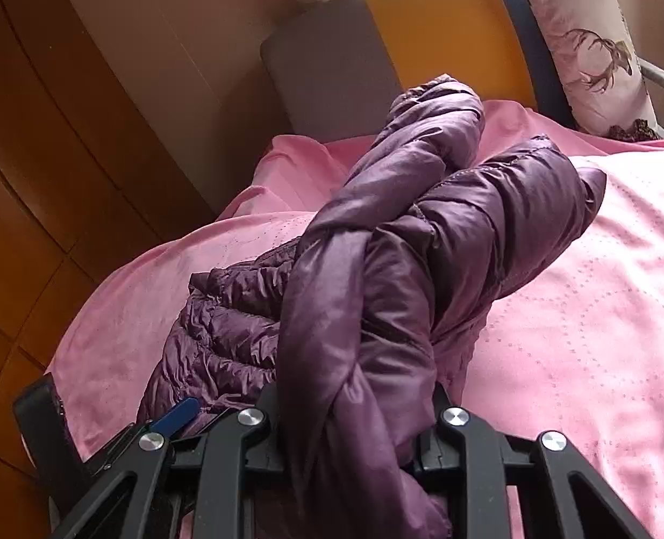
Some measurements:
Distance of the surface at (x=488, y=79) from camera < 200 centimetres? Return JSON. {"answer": true}
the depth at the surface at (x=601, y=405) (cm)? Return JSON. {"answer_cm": 18.4}
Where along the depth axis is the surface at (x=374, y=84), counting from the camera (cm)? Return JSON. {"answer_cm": 88.4}
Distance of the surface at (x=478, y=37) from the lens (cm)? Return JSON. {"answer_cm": 71.1}
